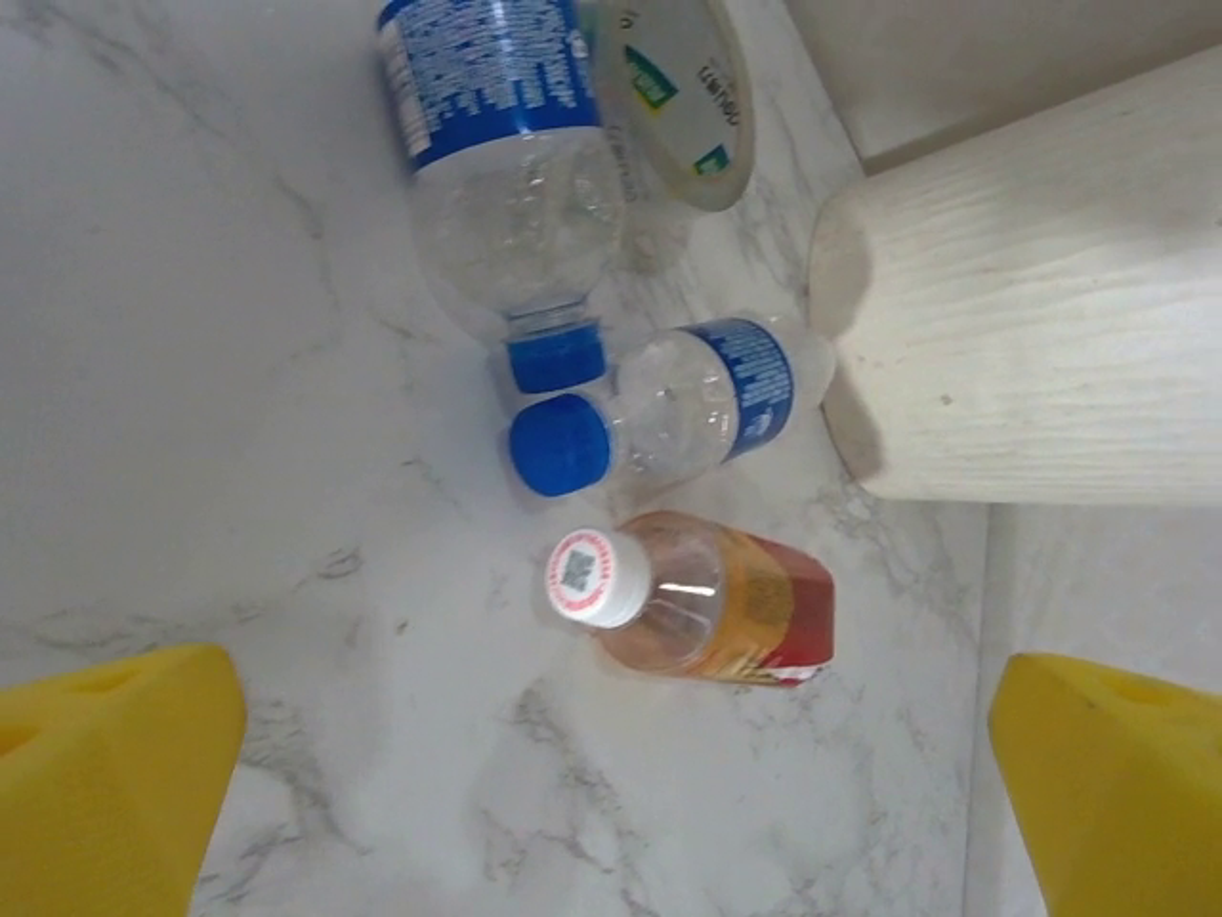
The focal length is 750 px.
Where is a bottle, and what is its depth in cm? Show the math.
Location: (690, 597)
Endpoints: (682, 674), (699, 520)
Apparent size = √((699 - 682)² + (674 - 520)²) = 155 px
Real size ≈ 5.2 cm
Distance from the camera = focal length × real size / apparent size = 750 × 5.2 / 155 = 25.2 cm
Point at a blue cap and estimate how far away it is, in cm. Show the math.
Location: (558, 438)
Endpoints: (515, 461), (607, 430)
Apparent size = √((607 - 515)² + (461 - 430)²) = 97 px
Real size ≈ 3.1 cm
Distance from the camera = focal length × real size / apparent size = 750 × 3.1 / 97 = 24.0 cm
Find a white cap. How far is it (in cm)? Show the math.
Location: (596, 574)
Endpoints: (545, 578), (652, 578)
Apparent size = 652 - 545 = 107 px
Real size ≈ 3.4 cm
Distance from the camera = focal length × real size / apparent size = 750 × 3.4 / 107 = 23.8 cm
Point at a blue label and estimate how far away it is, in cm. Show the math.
Location: (482, 71)
Endpoints: (389, 88), (584, 41)
Apparent size = √((584 - 389)² + (88 - 41)²) = 201 px
Real size ≈ 5.6 cm
Distance from the camera = focal length × real size / apparent size = 750 × 5.6 / 201 = 20.9 cm
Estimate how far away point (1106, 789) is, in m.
0.075
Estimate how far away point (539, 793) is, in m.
0.253
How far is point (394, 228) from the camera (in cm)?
22.3
